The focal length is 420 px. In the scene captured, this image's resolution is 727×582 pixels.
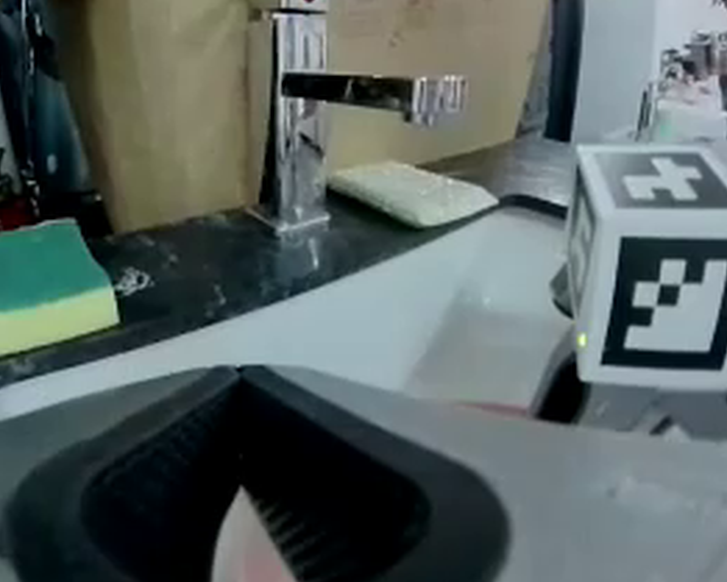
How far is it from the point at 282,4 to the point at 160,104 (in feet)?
0.375

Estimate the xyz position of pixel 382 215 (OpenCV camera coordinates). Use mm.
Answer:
(16, -57, 333)

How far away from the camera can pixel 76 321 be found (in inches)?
6.48

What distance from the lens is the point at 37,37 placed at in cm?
84.7

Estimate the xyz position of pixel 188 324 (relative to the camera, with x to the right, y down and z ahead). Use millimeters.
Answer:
(-86, 20, 205)

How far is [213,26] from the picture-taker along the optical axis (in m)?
0.225

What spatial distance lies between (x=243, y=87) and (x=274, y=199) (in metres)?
0.085

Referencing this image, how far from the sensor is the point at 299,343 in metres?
0.277

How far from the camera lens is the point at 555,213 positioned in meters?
0.394

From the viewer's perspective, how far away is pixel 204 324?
0.698ft

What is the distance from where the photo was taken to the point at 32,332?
151 mm

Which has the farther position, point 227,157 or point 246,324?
point 227,157

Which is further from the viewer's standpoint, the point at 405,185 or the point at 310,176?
the point at 405,185

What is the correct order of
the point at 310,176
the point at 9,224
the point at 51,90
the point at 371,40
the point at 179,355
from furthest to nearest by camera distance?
1. the point at 51,90
2. the point at 9,224
3. the point at 371,40
4. the point at 310,176
5. the point at 179,355

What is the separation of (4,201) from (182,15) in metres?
0.640

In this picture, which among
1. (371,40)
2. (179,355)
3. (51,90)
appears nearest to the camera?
(179,355)

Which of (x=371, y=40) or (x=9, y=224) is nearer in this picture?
(x=371, y=40)

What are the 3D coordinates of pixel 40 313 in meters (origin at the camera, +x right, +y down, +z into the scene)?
(-0.134, 0.019, 0.150)

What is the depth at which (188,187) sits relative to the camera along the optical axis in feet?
0.964

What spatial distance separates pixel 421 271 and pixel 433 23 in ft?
0.760

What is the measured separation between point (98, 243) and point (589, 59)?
159.4 cm

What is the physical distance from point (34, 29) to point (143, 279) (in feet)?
4.380

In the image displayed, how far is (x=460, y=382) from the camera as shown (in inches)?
15.29
